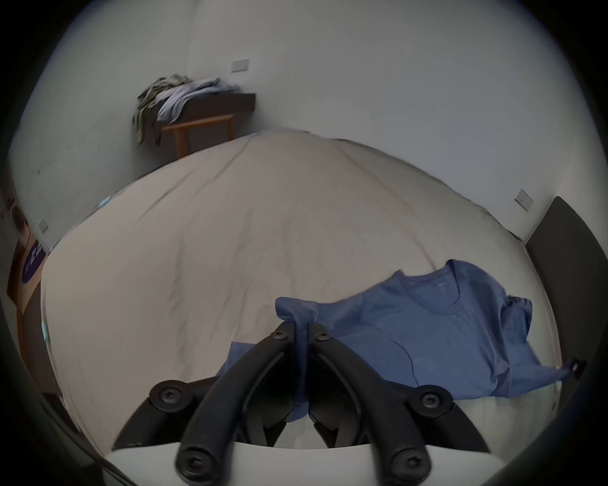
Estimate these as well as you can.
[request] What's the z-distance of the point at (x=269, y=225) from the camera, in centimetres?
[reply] I'd say 34.8 cm.
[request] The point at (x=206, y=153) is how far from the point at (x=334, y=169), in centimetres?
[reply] It's about 51.2 cm.
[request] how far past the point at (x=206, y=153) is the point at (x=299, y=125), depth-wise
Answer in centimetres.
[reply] About 44.4 cm.
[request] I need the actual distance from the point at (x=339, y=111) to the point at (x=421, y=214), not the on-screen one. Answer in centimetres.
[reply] Roughly 82.5 cm.
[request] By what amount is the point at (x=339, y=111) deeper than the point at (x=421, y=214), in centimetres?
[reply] Just about 39.7 cm.
